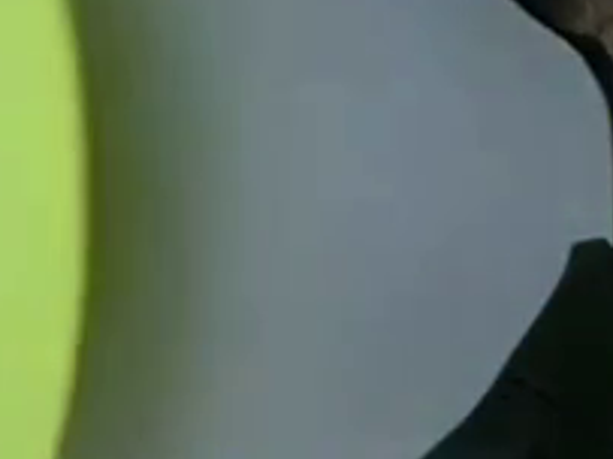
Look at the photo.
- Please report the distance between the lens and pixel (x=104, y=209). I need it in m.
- Around 0.154 m.
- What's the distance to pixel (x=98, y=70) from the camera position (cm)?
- Its depth is about 15.1 cm.
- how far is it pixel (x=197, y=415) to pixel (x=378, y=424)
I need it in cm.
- I'd say 2.8 cm.
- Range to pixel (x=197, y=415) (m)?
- Maybe 0.150 m.
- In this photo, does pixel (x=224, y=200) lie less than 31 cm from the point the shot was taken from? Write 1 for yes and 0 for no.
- 1
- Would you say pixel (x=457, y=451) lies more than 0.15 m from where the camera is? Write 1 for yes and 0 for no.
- 0
